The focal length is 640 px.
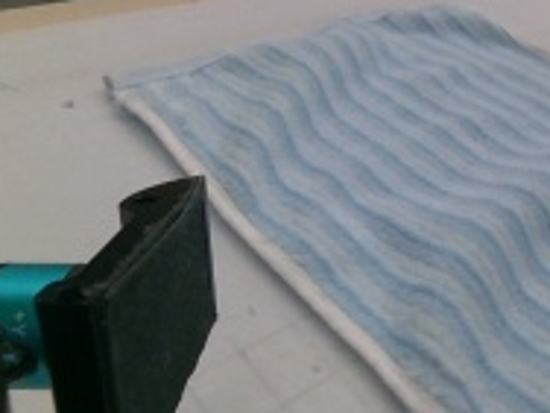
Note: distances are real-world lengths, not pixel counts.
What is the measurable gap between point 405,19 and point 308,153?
178 millimetres

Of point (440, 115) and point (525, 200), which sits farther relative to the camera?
point (440, 115)

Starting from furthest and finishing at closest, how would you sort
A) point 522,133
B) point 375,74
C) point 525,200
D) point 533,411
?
point 375,74, point 522,133, point 525,200, point 533,411

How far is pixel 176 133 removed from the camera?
0.305 meters

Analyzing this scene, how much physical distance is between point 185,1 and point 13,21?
4.17 inches

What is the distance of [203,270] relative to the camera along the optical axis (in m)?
0.101

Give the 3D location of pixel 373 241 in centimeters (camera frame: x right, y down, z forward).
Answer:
(4.0, 1.4, 25.0)

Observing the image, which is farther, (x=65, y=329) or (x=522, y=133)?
(x=522, y=133)

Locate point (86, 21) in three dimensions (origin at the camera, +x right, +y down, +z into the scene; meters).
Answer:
(-0.111, -0.111, 0.397)

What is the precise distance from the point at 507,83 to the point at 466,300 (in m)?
0.192

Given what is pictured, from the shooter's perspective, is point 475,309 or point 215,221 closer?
point 475,309

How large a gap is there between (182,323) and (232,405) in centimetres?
10.7

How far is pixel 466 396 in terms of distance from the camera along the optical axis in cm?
19.5

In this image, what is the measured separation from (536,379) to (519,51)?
27.4cm

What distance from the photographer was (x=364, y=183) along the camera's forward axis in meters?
0.282

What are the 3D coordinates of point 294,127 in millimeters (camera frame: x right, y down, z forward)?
(11, -39, 315)

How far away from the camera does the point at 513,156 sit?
30.4cm

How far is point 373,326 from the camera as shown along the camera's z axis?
0.216 meters

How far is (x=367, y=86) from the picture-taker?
354 mm

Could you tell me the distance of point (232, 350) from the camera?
0.681 feet

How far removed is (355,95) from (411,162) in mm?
66

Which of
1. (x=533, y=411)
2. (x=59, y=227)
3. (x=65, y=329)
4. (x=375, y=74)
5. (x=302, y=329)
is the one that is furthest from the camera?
(x=375, y=74)

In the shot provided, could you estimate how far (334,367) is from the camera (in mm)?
203
